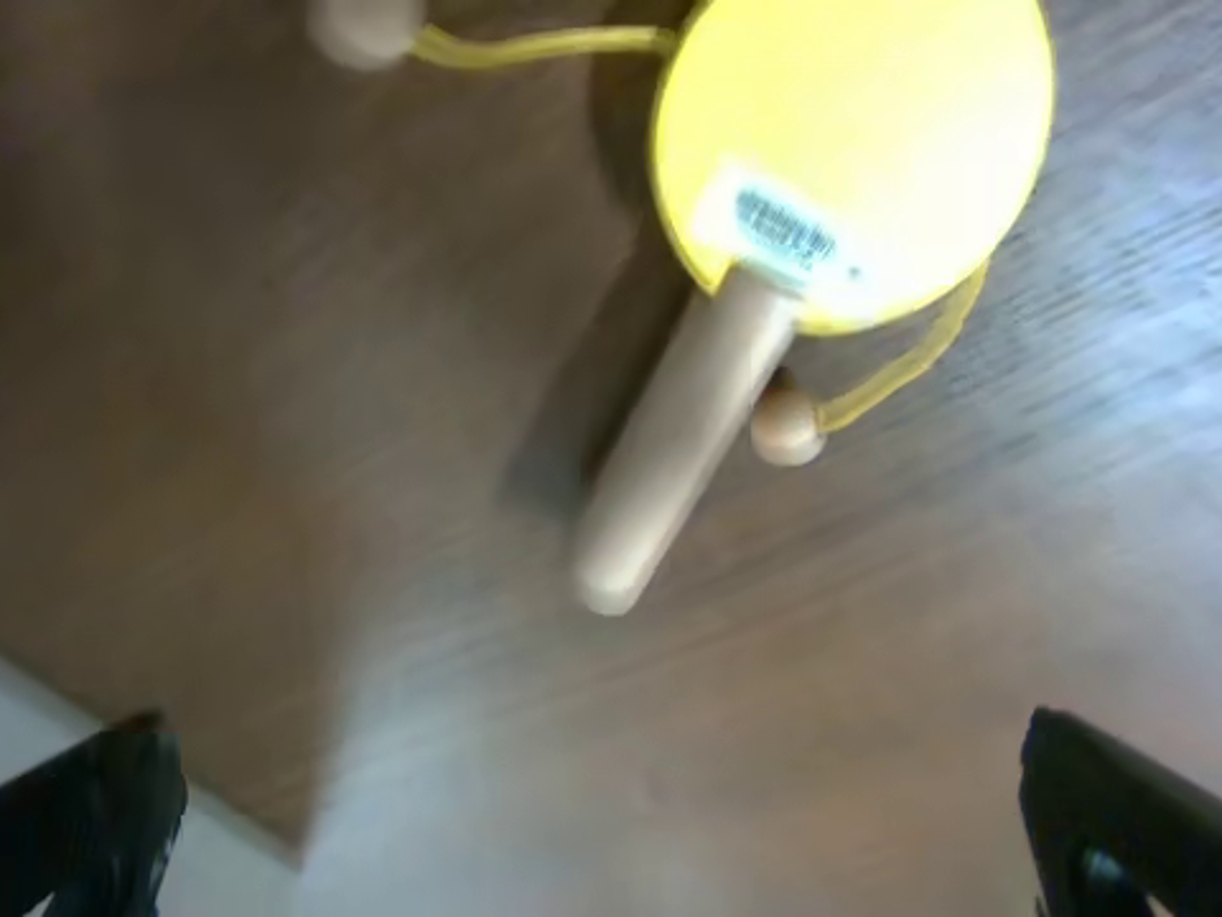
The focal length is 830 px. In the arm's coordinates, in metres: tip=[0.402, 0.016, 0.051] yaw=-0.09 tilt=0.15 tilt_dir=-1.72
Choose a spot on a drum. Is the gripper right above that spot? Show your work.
Drum: pixel (851, 154)
Going straight down, the gripper lands at: (585, 490)
Gap right in the picture ~ 0.032 m
Gap up in the picture ~ 0.057 m
Picture right, in the arm's axes = (cos(yaw), sin(yaw)) = (cos(-0.09), sin(-0.09)) = (0.996, -0.090)
Picture up, in the arm's axes = (-sin(yaw), cos(yaw)) = (0.090, 0.996)
Move = gap right * picture right + gap up * picture up = 0.032 * (0.996, -0.090) + 0.057 * (0.090, 0.996) = (0.037, 0.054) m
Goal = tip + move = (0.402, 0.016) + (0.037, 0.054) = (0.439, 0.070) m
Length of the move = sqrt(0.037**2 + 0.054**2) = 0.065 m
Lined up (within 0.02 m)? 0.065 >= 0.02, so no
